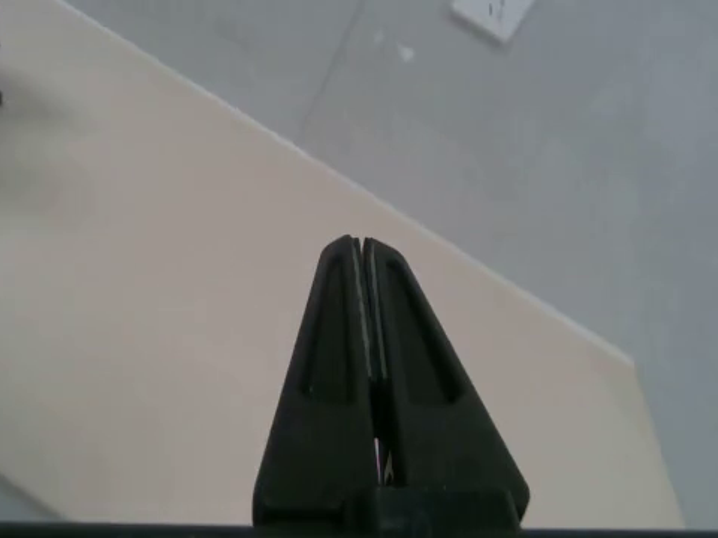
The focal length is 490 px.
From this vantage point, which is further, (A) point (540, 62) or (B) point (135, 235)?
(A) point (540, 62)

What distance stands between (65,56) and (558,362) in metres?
0.678

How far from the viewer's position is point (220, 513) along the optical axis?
29.7 cm

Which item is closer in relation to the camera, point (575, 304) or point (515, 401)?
point (515, 401)

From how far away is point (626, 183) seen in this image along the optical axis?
2.095 ft

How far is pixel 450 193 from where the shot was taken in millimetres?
707

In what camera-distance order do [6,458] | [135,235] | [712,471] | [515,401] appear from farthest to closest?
1. [712,471]
2. [515,401]
3. [135,235]
4. [6,458]

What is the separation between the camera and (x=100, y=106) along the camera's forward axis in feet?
1.686

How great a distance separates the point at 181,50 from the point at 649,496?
0.792 metres

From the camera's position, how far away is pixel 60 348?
12.41 inches

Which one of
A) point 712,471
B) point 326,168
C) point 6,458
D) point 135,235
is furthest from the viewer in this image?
point 712,471

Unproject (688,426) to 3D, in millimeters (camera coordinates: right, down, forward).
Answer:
(501, 241, 784)

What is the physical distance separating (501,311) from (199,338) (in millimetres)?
377

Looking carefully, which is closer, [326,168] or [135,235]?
[135,235]

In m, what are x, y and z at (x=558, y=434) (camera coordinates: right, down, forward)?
(0.197, 0.164, 0.501)

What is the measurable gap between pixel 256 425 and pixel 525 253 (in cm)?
50.4

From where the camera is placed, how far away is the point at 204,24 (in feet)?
2.221

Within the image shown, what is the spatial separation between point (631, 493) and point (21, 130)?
67.5cm

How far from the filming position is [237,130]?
608 millimetres

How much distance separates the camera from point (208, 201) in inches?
19.33

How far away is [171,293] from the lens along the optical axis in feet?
1.276

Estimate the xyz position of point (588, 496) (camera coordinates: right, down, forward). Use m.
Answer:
(0.208, 0.208, 0.462)

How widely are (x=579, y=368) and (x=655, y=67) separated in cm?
35.1
